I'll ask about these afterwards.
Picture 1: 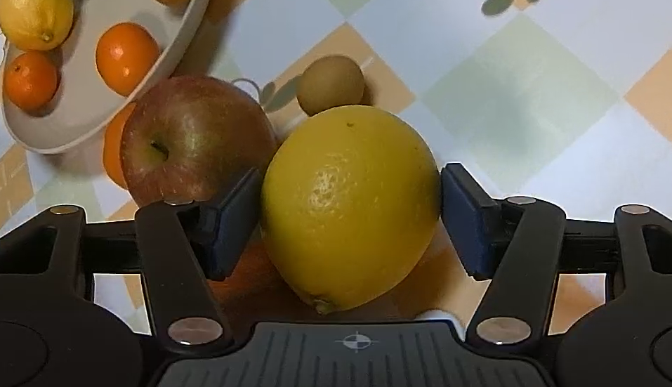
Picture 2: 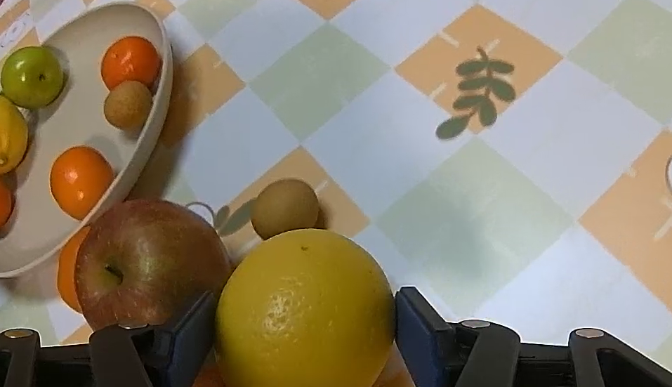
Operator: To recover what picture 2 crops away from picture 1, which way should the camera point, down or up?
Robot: down
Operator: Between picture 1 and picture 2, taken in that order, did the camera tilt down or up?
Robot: up
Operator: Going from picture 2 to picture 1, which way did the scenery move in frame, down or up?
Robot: up
